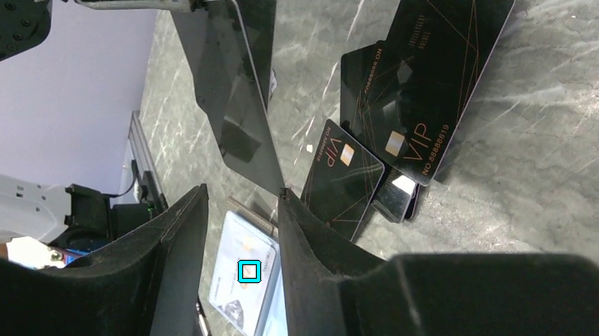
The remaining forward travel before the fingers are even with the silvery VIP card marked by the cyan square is 3 centimeters.
